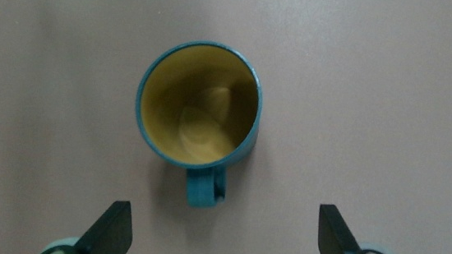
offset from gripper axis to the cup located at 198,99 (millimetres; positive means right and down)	(-34, -51)
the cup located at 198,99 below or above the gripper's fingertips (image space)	above
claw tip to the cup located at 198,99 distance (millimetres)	155
